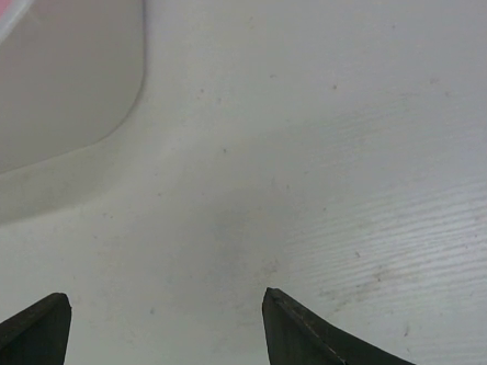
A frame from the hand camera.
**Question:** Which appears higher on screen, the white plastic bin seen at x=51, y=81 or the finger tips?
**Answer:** The white plastic bin seen at x=51, y=81 is higher in the image.

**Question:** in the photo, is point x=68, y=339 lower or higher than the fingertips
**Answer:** Point x=68, y=339 is lower in the photo.

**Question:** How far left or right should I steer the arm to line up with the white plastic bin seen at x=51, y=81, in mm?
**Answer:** The left/right displacement of the white plastic bin seen at x=51, y=81 relative to the tool tip is 80 mm to the left.

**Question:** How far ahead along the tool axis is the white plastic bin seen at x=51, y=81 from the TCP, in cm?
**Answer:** To be level with the white plastic bin seen at x=51, y=81, the gripper must still advance 18.7 cm.

